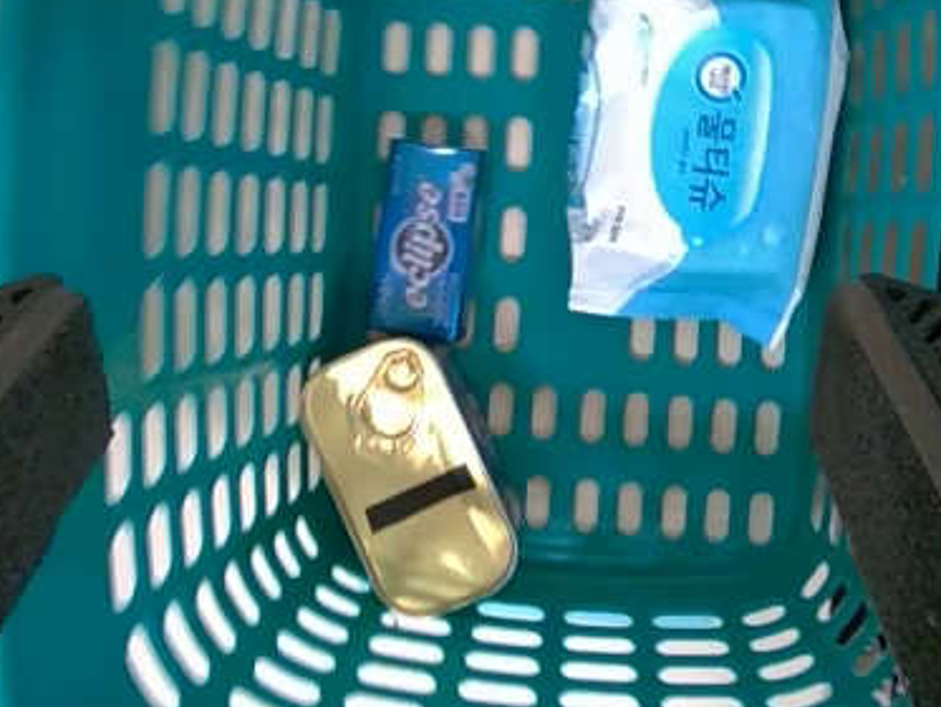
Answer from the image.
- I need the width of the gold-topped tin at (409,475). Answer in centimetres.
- Looks like 5.4cm.
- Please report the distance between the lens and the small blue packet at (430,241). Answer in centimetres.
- Somewhere near 38.5cm.
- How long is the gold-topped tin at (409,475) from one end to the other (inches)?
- Roughly 4.0in.
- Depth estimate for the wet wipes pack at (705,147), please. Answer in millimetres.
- 367mm.
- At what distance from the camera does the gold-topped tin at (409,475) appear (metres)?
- I'd say 0.356m.
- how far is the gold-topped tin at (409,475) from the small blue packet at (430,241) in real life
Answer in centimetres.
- They're about 8.9cm apart.
